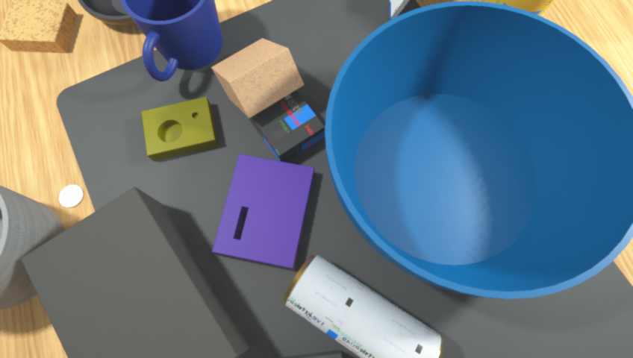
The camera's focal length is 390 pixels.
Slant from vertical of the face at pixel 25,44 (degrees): 1
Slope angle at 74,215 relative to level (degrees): 0
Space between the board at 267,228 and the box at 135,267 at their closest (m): 0.02
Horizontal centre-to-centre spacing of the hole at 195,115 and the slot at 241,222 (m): 0.13
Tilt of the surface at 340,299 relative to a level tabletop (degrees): 7
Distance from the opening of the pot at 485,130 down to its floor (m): 0.10
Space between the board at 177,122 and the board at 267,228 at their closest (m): 0.03
